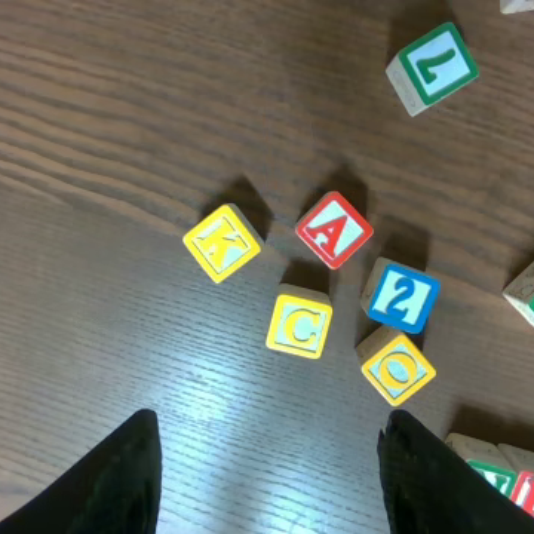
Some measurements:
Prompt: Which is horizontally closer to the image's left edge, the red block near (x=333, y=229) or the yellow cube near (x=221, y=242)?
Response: the yellow cube

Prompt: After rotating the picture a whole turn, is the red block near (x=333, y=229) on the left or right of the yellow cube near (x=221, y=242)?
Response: right

